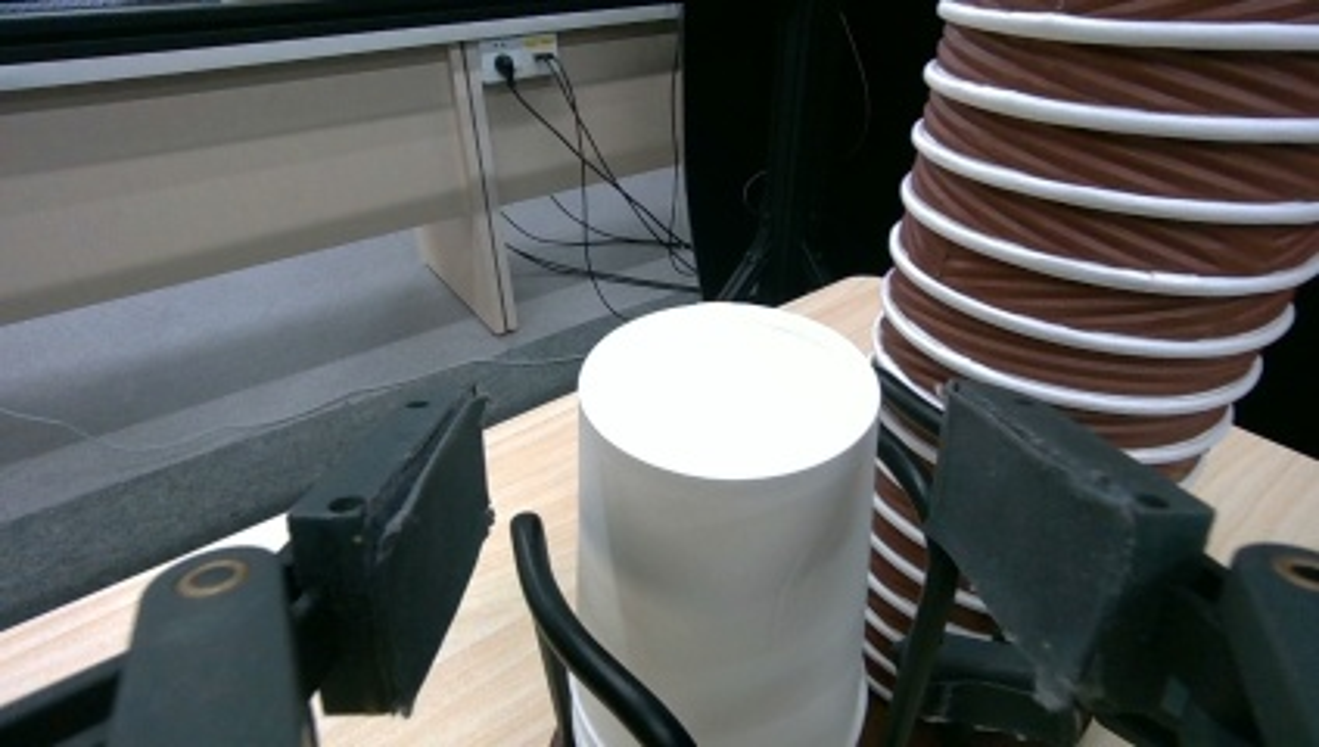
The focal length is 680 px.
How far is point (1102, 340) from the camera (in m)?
0.136
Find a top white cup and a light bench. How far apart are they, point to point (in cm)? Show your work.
Top white cup: pixel (723, 515), depth ~ 12.1 cm
Light bench: pixel (231, 141), depth ~ 116.8 cm
Offset in the image plane ~ 87.1 cm
Depth offset = 116.8 - 12.1 = 104.7 cm
Distance = sqrt(offset in the image plane**2 + depth offset**2) = sqrt(87.1**2 + 104.7**2) = 136.2 cm
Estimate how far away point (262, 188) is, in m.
1.231
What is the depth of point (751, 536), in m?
0.122
